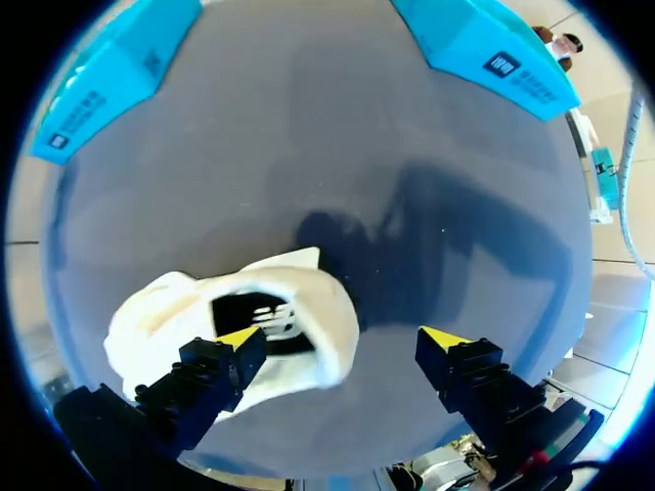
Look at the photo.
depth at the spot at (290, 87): 7 inches
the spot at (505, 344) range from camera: 10 inches
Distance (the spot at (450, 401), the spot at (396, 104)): 11 inches
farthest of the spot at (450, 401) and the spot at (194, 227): the spot at (194, 227)
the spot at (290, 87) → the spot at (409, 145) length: 6 inches
